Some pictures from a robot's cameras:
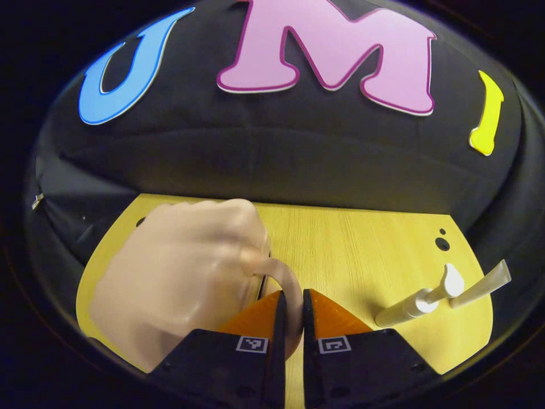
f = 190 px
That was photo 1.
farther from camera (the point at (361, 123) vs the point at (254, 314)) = point at (361, 123)
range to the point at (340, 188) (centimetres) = 40
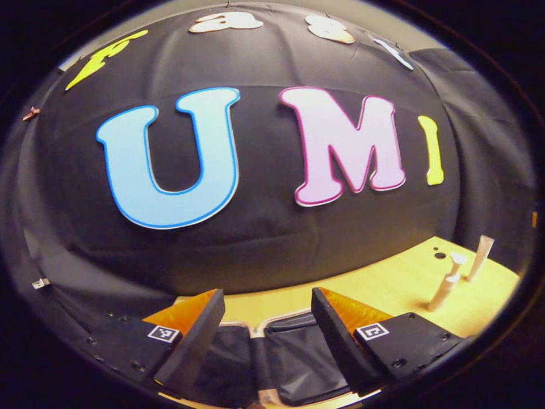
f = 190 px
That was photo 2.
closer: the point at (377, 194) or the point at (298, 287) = point at (377, 194)
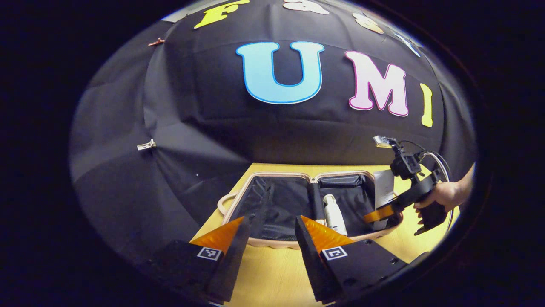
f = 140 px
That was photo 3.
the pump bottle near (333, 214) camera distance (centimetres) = 30
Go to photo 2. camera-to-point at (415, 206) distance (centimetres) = 49
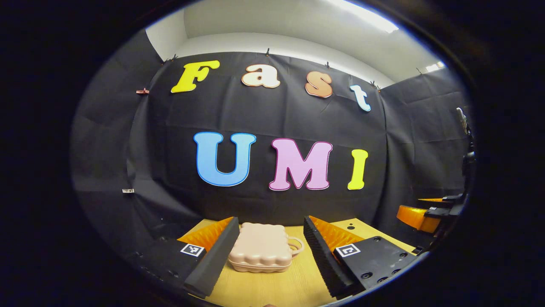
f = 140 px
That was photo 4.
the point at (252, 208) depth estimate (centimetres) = 73
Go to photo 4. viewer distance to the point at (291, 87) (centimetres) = 77
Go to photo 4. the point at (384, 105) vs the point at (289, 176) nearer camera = point at (289, 176)
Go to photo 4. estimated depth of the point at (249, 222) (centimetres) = 73
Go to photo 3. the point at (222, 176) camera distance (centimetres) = 70
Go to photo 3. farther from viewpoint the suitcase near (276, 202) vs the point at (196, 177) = point at (196, 177)
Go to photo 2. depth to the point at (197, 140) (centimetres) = 31
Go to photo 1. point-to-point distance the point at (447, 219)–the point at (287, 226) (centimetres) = 56
